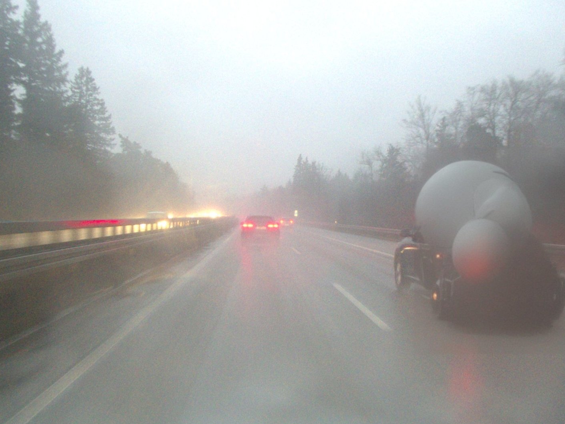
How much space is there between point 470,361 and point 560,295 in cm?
156

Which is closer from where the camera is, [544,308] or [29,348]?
[29,348]

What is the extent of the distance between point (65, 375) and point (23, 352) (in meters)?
1.28

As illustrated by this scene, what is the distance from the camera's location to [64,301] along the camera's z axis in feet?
32.8

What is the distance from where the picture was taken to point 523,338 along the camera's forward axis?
9.09 m

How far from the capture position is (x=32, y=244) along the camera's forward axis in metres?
11.6

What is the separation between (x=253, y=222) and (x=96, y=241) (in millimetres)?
14137

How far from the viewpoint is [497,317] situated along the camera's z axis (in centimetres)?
912

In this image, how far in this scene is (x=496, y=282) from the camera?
363 inches

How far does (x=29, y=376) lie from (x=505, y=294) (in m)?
6.39

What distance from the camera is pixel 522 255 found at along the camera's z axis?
9.26 metres

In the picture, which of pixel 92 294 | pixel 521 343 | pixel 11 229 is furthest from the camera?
pixel 92 294

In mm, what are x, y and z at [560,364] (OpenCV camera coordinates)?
(3929, 2053, 9179)

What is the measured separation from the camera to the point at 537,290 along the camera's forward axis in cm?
926

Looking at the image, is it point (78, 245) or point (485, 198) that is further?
point (78, 245)

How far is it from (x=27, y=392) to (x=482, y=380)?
6.22 m

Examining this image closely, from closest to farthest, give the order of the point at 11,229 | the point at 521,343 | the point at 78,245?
the point at 521,343 < the point at 11,229 < the point at 78,245

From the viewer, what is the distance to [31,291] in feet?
34.1

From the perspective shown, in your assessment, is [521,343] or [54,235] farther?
[54,235]

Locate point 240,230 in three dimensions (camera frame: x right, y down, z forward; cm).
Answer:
(-191, 80, 2939)

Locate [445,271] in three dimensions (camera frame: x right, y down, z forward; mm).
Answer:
(2364, 822, 9405)

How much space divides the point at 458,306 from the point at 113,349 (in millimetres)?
5281

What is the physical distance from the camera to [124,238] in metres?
19.5
